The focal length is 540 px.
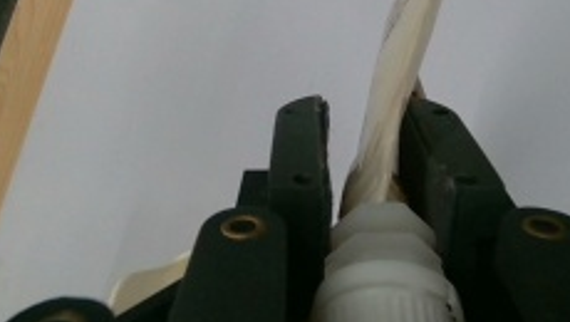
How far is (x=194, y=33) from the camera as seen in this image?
1.301 feet

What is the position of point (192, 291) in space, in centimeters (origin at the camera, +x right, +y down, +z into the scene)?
(-1.1, 1.5, 6.5)

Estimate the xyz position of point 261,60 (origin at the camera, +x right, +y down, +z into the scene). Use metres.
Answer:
(-0.016, -0.071, 0.374)

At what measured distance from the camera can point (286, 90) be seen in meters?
0.365

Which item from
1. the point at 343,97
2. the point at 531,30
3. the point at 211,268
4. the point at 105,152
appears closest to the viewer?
the point at 211,268

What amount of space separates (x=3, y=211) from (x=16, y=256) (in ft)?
0.126

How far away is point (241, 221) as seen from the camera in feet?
0.257

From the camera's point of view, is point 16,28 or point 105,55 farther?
point 16,28

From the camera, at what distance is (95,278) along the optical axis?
40.3 cm

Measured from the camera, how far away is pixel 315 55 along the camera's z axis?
35.9 centimetres

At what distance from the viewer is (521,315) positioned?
0.061m

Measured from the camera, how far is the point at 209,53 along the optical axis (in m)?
0.390

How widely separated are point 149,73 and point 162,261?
0.138 metres

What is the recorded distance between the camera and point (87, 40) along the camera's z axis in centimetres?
43.1

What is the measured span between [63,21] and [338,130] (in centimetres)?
27.5

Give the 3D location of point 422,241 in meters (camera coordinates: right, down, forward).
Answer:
(0.021, 0.012, 0.084)

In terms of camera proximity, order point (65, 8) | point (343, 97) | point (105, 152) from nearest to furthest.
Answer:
point (343, 97) < point (105, 152) < point (65, 8)

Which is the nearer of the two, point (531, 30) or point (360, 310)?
point (360, 310)

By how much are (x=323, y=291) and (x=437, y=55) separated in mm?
280

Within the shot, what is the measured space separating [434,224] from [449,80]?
257 mm

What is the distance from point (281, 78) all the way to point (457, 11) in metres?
0.123

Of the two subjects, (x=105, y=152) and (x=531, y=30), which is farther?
(x=105, y=152)

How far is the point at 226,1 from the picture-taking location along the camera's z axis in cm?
38.9
